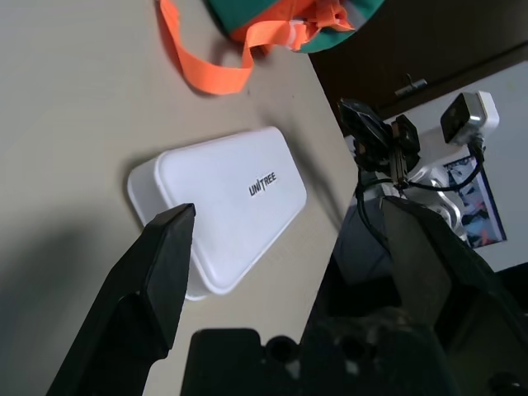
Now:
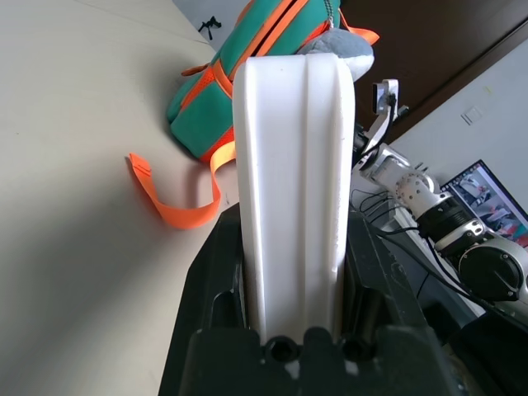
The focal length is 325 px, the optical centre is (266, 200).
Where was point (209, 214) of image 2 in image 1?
[234, 91]
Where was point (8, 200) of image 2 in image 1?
out of view
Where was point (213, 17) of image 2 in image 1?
out of view
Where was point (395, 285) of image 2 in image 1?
on the gripper
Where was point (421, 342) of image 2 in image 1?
on the gripper
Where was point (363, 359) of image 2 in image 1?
on the gripper
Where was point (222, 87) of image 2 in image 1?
out of view
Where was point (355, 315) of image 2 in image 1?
on the gripper
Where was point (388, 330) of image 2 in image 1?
on the gripper
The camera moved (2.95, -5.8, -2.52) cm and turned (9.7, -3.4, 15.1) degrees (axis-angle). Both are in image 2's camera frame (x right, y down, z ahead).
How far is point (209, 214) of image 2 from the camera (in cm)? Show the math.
In image 1: (234, 91)
Lens distortion: small
Without the rotation = (234, 91) rotated by (-9.7, 3.4, -15.1) degrees = (235, 158)
Disparity in y = 158 - 214 = -56 px
Pixels from centre = 158 - 200 = -42 px
Depth = (focal length * move down - pixels from centre * move ahead) / disparity = (325 * (-5.8) - (-42) * (-2.52)) / (-56) = (-1885 - 105.84) / (-56) = -1990.84 / (-56) = 35.6 cm
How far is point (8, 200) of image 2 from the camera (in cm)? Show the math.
In image 1: out of view, so can't triangulate
Depth ~ 21.8 cm
